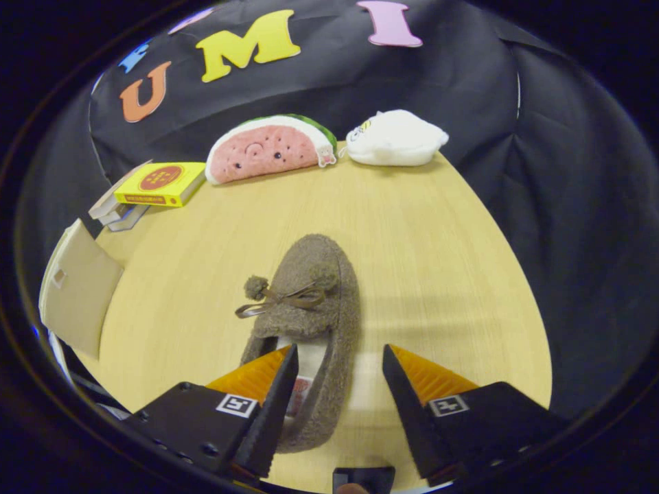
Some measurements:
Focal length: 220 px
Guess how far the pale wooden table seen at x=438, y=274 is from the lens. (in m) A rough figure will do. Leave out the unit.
0.23
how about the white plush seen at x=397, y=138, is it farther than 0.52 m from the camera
no
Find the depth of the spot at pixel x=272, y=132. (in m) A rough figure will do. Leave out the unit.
0.39
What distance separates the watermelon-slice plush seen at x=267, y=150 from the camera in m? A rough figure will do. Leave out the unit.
0.41
